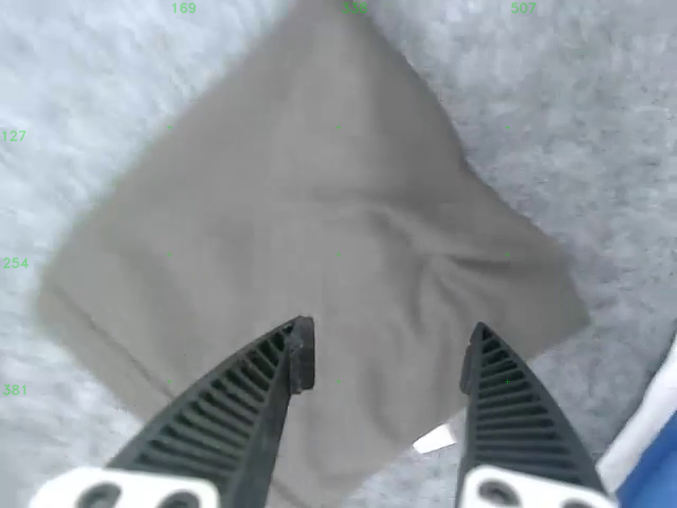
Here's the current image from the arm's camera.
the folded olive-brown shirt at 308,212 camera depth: 20.8 cm.
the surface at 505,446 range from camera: 8.4 cm.
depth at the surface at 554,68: 19.2 cm.
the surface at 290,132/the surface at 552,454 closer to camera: The surface at 552,454.
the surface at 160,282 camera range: 21.6 cm.
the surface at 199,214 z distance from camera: 21.0 cm.
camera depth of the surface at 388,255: 21.1 cm.
